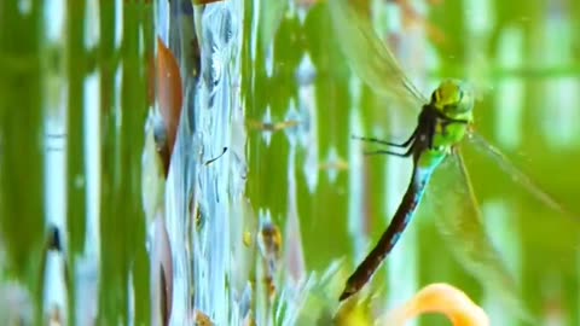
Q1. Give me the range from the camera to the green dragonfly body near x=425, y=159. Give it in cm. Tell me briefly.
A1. Depth: 49.9 centimeters.

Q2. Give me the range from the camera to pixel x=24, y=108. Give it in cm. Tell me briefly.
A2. Depth: 50.8 centimeters.

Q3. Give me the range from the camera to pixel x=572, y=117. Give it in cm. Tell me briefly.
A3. Depth: 47.6 centimeters.

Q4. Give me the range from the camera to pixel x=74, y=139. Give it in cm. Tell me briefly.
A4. Depth: 51.5 centimeters.

